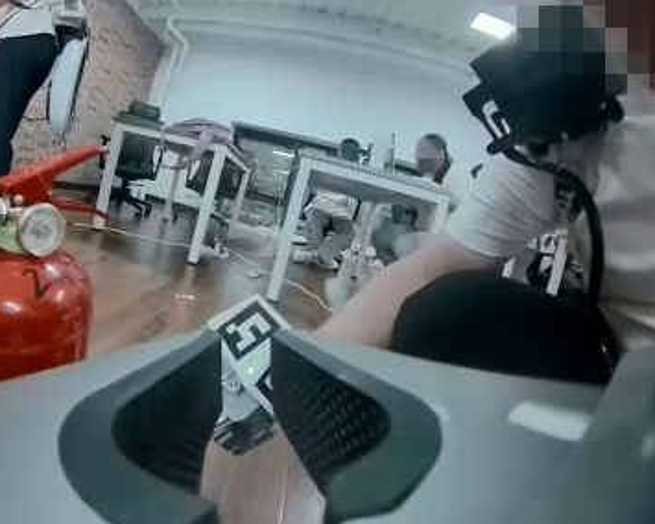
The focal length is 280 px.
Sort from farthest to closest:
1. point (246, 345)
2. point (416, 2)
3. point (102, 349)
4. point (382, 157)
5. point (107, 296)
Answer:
point (416, 2) > point (382, 157) > point (107, 296) > point (102, 349) > point (246, 345)

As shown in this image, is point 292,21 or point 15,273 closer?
point 15,273

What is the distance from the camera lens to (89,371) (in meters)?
0.067

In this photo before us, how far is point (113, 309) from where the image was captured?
2.089ft

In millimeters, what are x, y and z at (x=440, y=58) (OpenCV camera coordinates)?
(1231, -1938, 2319)

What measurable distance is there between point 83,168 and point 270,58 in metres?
2.318

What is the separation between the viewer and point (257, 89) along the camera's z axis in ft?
8.444

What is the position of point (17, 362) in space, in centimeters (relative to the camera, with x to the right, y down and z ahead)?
(-14.4, 6.0, 8.4)

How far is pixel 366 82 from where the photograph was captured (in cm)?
260.7

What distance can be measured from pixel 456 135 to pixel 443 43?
3.160ft

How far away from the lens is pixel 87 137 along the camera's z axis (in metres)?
1.874

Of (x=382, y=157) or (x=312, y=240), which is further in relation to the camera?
(x=312, y=240)

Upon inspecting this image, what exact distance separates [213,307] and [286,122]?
241.7cm

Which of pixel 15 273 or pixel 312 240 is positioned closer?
pixel 15 273

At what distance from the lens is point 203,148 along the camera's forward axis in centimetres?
109.3

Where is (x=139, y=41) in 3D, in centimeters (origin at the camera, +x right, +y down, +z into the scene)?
(-197.6, -238.9, 196.6)

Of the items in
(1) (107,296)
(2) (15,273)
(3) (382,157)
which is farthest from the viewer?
(3) (382,157)

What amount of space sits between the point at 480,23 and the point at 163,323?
8.621ft

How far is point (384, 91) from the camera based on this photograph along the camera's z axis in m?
2.633

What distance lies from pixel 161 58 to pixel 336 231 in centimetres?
300.8

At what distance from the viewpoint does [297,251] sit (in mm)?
2049

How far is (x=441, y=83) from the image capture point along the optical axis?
2629 millimetres

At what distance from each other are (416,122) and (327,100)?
966 mm
